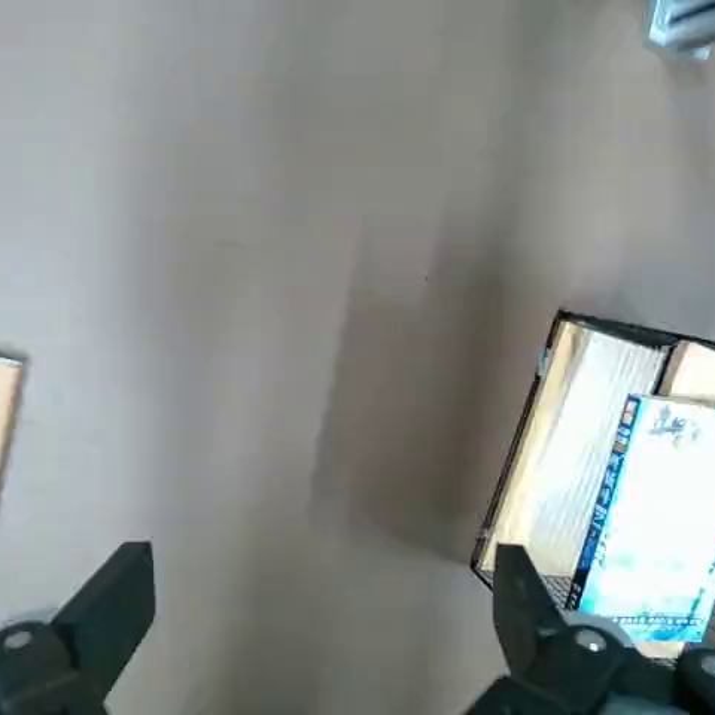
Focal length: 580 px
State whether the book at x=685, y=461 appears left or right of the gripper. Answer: right
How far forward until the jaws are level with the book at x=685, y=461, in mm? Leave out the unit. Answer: 335
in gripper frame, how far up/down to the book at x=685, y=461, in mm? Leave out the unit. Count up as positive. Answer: -74
